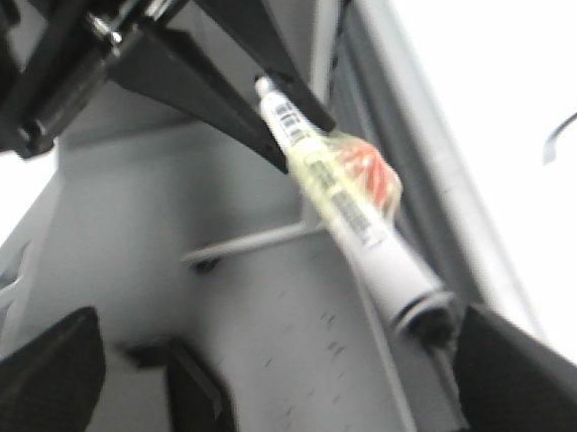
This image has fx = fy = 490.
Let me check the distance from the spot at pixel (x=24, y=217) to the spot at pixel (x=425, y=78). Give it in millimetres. Roughly 322 mm
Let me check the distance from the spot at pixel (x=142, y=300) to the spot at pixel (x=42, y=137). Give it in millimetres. Roughly 1031 mm
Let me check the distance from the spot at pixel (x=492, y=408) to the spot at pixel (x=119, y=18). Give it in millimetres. Roughly 159 mm
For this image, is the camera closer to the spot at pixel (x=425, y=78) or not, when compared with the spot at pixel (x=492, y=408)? No
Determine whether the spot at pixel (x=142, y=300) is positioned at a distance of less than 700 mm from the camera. No
